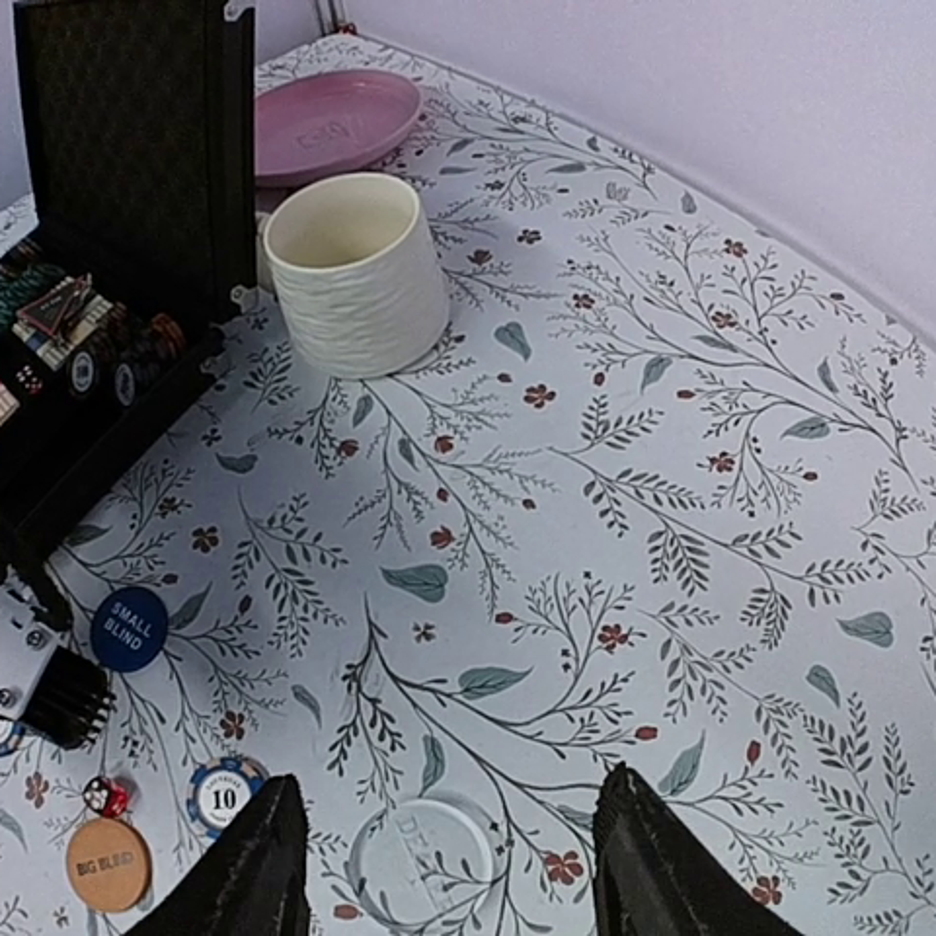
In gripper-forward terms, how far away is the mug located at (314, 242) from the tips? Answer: about 13.3 in
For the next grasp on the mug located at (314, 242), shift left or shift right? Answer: left
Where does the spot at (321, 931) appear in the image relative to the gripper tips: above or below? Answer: below
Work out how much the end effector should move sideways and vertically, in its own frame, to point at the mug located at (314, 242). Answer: left: 3.0 in / up: 1.8 in
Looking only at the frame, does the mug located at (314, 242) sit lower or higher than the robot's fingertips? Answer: higher
